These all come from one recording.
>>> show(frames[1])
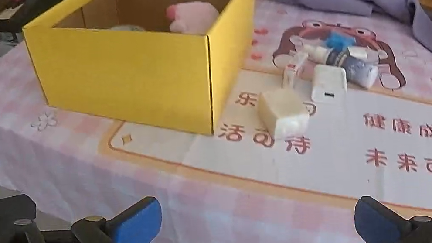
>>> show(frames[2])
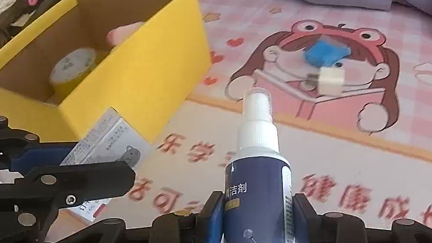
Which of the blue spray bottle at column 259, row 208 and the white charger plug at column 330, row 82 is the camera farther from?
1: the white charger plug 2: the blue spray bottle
1
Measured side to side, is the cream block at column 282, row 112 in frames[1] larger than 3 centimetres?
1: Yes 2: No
1
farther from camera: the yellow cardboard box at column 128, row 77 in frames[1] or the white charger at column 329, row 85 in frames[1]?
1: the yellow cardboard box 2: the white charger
2
